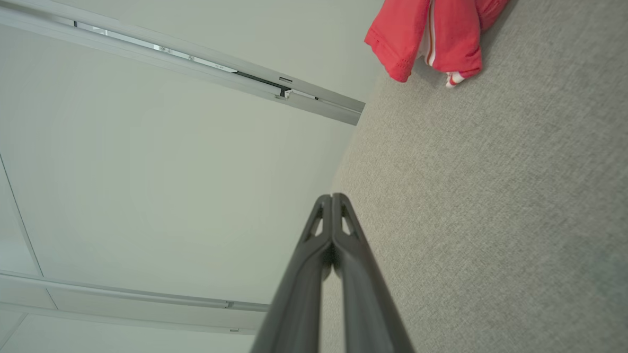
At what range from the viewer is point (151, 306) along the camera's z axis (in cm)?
110.6

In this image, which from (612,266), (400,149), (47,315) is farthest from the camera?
(47,315)

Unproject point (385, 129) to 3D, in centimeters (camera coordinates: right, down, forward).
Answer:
(8.6, -5.7, 31.0)

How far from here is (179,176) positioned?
2.722 ft

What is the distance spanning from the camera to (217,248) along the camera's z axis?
101.1 centimetres

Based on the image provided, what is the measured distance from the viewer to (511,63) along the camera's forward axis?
0.537 ft

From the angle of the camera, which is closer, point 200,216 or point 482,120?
point 482,120

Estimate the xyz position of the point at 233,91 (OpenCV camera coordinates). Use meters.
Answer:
(-0.216, -0.229, 0.713)

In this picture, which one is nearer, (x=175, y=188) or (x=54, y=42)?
(x=54, y=42)

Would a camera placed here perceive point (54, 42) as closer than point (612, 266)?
No

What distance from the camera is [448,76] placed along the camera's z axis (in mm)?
217

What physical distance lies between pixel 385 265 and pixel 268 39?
0.62 metres

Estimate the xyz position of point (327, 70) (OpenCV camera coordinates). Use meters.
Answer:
(0.037, -0.287, 0.707)

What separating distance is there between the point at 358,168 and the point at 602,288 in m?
0.28

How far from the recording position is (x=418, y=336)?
189mm

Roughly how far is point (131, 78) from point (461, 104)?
2.506 ft

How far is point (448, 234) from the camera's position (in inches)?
7.17

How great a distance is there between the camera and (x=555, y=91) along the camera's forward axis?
0.13m

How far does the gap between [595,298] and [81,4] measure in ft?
2.97

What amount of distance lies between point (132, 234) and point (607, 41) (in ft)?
3.83

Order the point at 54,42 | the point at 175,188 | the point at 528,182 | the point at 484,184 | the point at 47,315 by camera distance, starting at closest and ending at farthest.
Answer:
1. the point at 528,182
2. the point at 484,184
3. the point at 54,42
4. the point at 175,188
5. the point at 47,315

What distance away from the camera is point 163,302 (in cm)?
110.2

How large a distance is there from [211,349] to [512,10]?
1400mm
